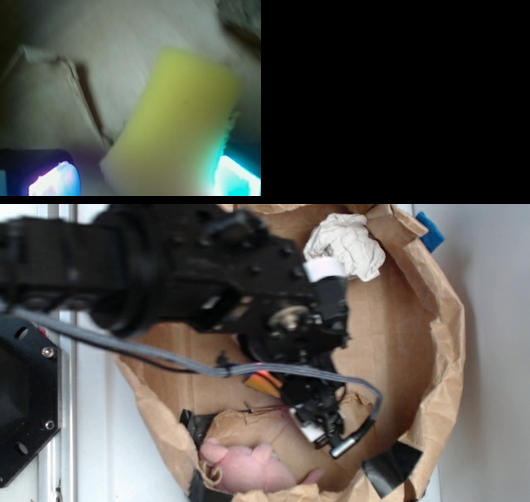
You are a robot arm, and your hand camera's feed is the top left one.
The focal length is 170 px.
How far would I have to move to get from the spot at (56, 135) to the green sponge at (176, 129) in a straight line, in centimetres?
6.3 centimetres
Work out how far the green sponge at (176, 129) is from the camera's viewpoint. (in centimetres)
7.4 centimetres
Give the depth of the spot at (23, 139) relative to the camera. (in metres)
0.100 metres
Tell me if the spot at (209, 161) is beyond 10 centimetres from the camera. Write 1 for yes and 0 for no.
0
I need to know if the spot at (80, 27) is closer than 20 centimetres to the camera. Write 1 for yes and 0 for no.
1
